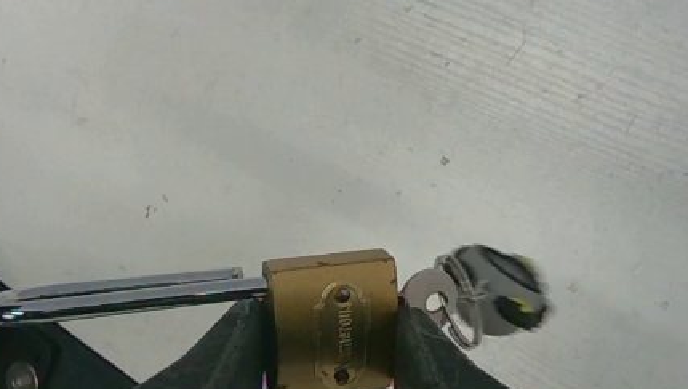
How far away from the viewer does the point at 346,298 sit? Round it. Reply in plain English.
That's 14 centimetres.
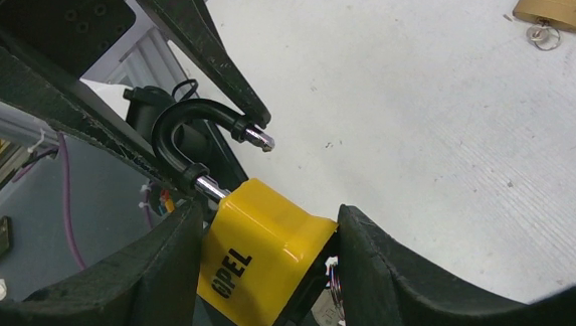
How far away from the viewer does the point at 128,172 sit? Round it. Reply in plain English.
That's 68 centimetres.
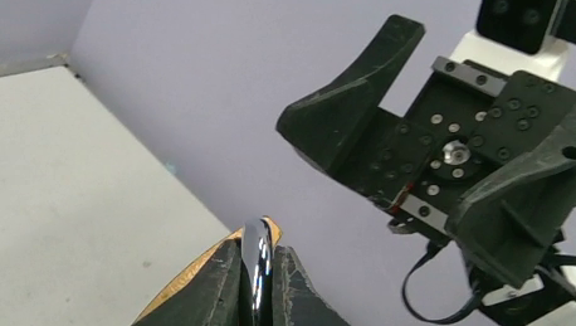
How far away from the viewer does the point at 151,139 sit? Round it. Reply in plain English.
That's 99 centimetres.
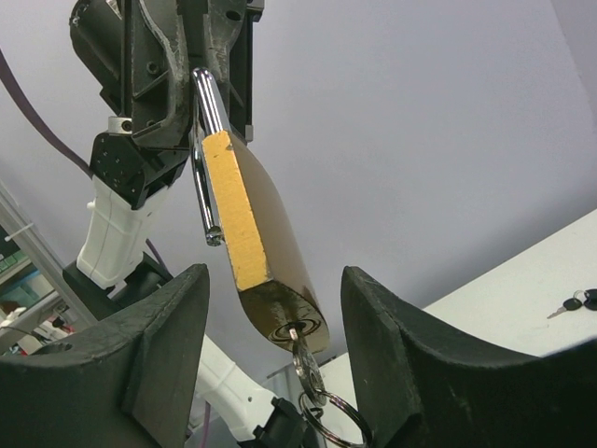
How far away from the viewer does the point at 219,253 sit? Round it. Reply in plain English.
That's 78 centimetres.
